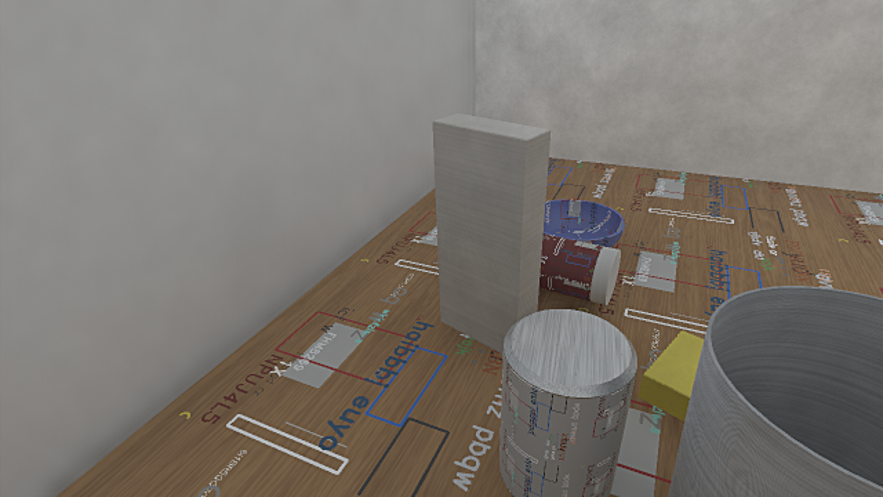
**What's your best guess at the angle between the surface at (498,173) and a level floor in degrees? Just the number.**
90

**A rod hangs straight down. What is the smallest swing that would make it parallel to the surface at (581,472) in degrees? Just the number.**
0

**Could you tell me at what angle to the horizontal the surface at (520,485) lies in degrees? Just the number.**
90

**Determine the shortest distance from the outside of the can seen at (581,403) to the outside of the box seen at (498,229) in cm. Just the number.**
7.1

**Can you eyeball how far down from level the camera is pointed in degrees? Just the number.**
29

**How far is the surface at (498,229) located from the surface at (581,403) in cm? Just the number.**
16.2

